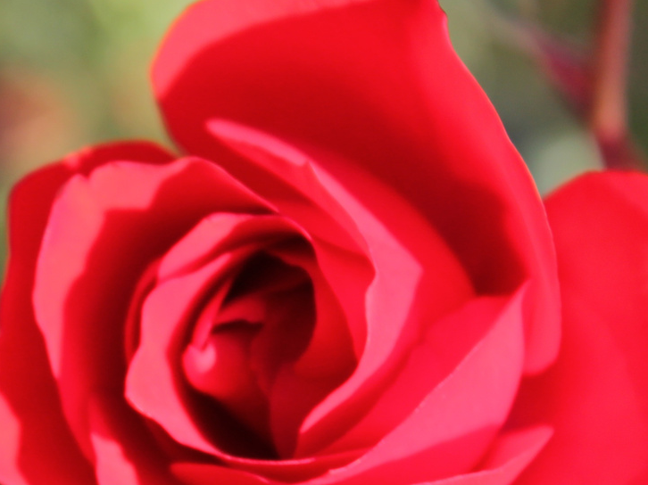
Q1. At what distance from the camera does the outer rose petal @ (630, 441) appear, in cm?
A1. 13.9 cm

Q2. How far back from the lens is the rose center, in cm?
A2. 15.6 cm

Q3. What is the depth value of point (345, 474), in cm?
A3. 13.4 cm

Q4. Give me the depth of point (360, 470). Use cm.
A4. 13.4 cm

